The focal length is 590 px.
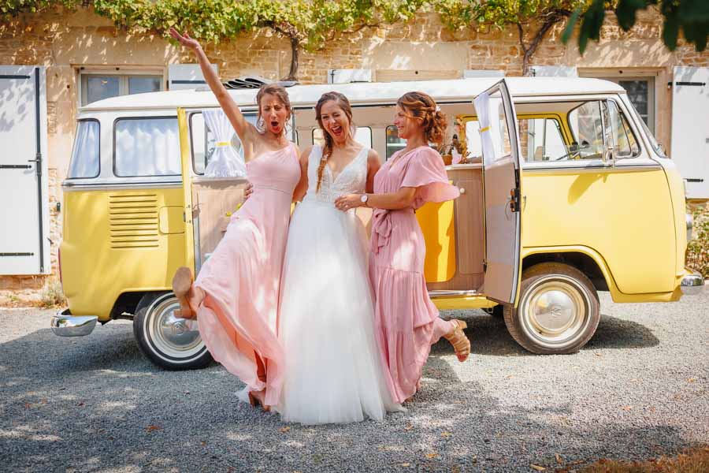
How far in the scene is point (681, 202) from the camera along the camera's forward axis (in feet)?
16.6

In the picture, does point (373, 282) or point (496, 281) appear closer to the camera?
point (373, 282)

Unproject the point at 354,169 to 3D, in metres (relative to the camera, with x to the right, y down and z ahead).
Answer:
(0.00, -0.43, 3.79)

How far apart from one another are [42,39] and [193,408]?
23.7 feet

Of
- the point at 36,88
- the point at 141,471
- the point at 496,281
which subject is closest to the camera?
the point at 141,471

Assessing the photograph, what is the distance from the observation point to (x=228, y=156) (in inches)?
197

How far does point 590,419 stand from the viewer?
3.57 metres

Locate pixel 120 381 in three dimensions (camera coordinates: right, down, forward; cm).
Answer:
(-187, 116, 473)

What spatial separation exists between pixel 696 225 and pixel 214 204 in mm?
7527

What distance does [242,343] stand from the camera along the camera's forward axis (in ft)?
11.9

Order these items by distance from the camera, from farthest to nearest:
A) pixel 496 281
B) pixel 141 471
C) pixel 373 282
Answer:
pixel 496 281 > pixel 373 282 > pixel 141 471

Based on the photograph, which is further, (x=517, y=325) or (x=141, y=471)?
(x=517, y=325)

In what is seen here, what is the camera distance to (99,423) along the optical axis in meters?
3.71

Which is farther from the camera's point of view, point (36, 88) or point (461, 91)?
point (36, 88)

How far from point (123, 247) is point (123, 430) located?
1849mm

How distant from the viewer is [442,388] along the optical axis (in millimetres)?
4312

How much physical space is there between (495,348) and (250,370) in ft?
9.09

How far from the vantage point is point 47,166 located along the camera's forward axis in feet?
27.9

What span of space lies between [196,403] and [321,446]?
1264mm

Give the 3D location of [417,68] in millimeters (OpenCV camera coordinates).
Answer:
(970, -2593, 9141)

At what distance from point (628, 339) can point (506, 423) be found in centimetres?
280

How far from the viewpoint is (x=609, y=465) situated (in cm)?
277

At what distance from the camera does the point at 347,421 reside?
3.53m
